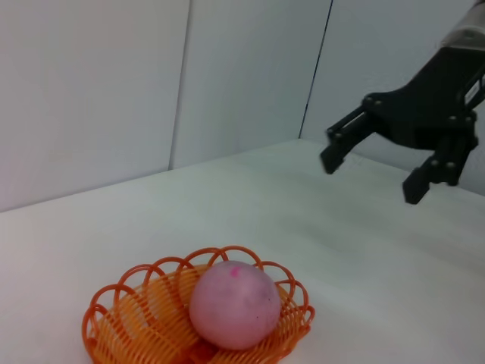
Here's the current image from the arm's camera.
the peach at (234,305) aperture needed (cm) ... 6.2
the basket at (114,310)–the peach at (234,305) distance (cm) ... 7.8
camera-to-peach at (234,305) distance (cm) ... 30.4
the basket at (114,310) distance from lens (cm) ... 30.1
